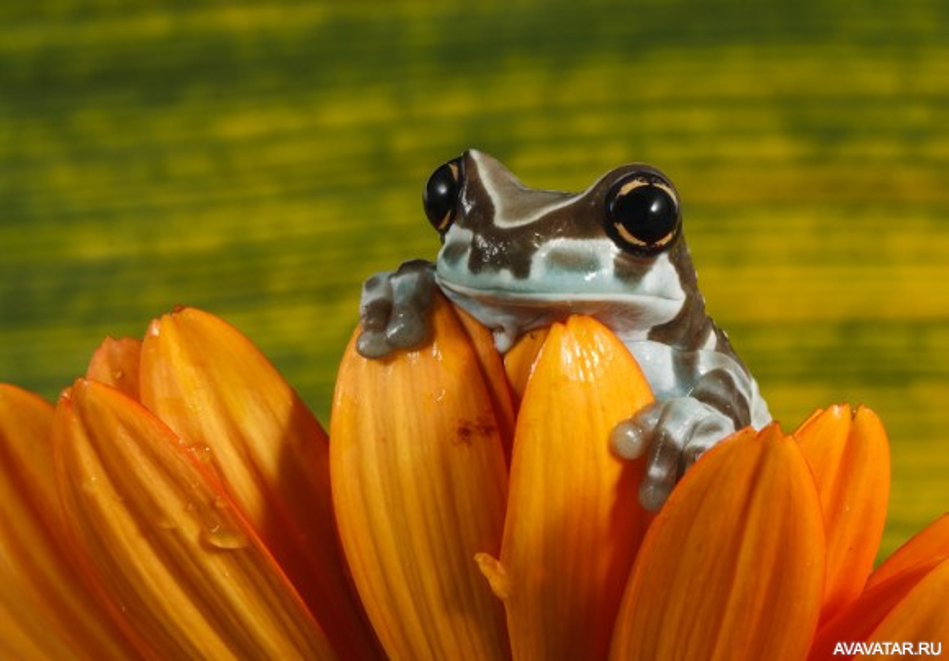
What distance is there between point <473, 547> and the orange petal at <848, 494>?
=> Roughly 1.1 inches
How far is point <573, 229> from me, looking through this camera?
=> Roughly 6.0 inches
Report the depth difference of point <314, 560> with respect to point <719, 534>.
=> Roughly 0.8 inches
Let me know the depth of the orange petal at <848, 494>.
=> Roughly 5.7 inches
